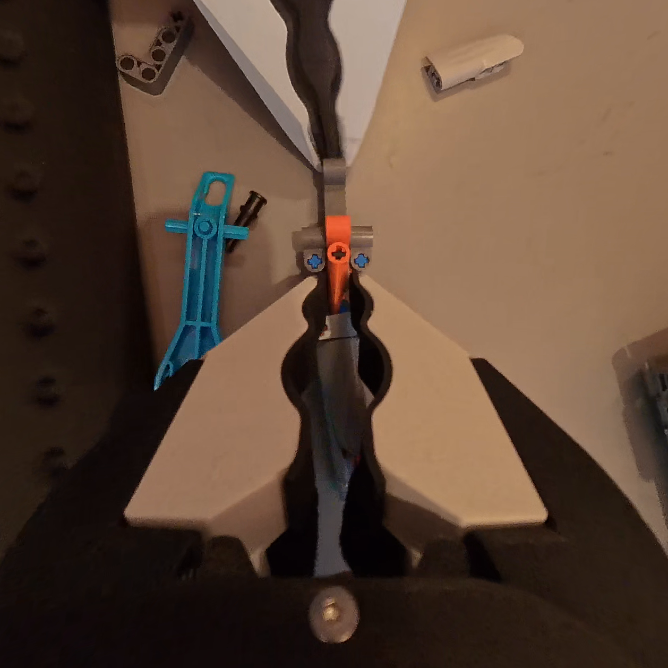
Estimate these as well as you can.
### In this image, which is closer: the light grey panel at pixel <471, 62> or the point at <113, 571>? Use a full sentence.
Comparing the light grey panel at pixel <471, 62> with the point at <113, 571>, the nearer to the camera is the point at <113, 571>.

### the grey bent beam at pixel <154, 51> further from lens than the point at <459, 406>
yes

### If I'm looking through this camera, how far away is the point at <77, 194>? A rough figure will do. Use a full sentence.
From the viewpoint of this photo, the point at <77, 194> is 137 mm away.

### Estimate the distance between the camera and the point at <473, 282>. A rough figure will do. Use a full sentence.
In this image, the depth of the point at <473, 282> is roughly 170 mm.

